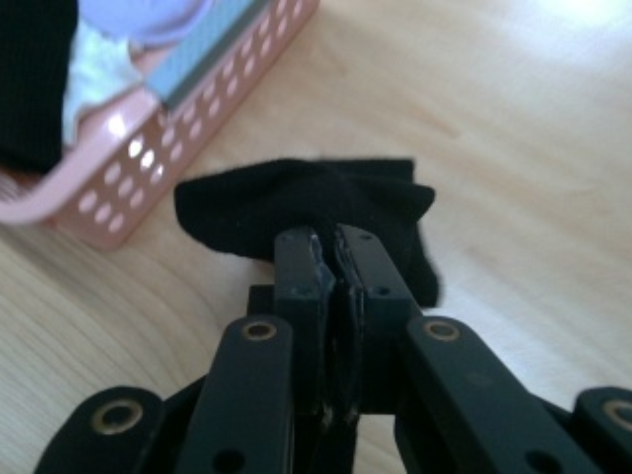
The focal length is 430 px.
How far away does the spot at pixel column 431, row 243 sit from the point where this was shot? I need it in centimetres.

22.3

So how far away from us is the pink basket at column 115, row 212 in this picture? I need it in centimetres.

18.9

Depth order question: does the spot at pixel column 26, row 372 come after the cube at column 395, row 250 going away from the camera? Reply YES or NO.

Cube not found.

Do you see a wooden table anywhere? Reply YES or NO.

YES.

